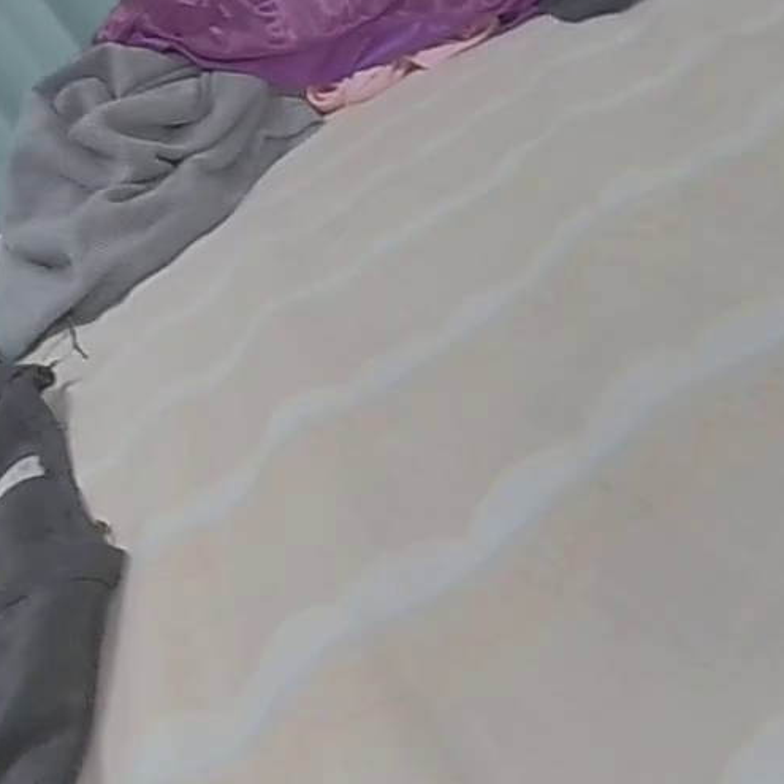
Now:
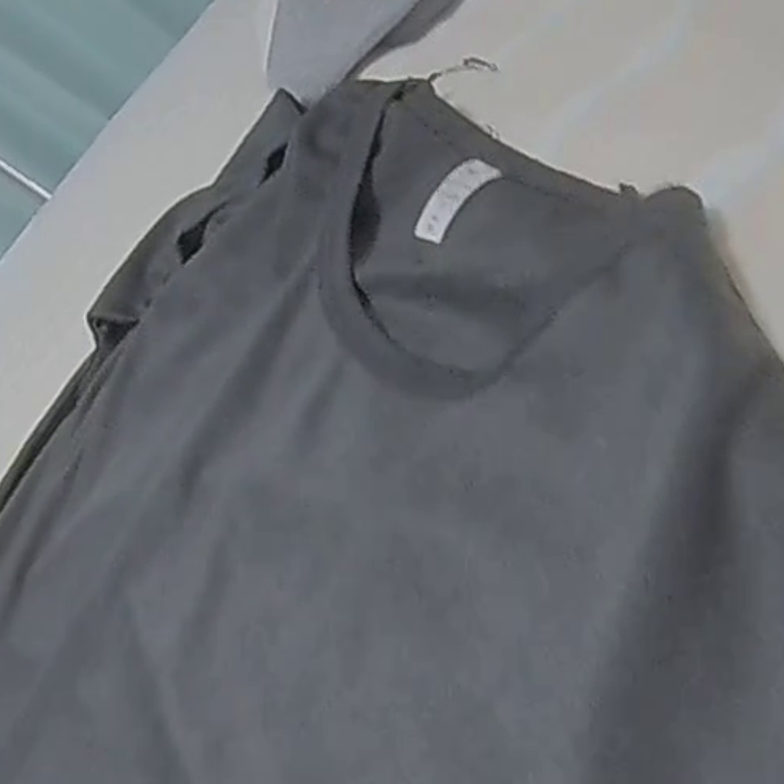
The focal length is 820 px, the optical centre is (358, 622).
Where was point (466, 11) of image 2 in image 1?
[128, 302]
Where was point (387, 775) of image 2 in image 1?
out of view
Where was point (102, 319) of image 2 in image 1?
out of view
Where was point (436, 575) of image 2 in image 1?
out of view
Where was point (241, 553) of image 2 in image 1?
out of view
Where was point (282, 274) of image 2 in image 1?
out of view
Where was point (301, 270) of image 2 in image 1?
out of view
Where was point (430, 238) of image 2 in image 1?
out of view
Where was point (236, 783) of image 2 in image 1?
out of view
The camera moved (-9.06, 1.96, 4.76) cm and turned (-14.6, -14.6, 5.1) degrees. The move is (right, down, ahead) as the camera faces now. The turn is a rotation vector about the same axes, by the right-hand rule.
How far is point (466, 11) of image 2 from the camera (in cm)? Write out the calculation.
Match in image 1: (128, 302)
Lens distortion: too large to triangulate
Depth by eye ~ 31.9 cm
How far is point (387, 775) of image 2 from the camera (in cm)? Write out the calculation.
Match in image 1: out of view, so can't triangulate
Depth by eye ~ 16.7 cm
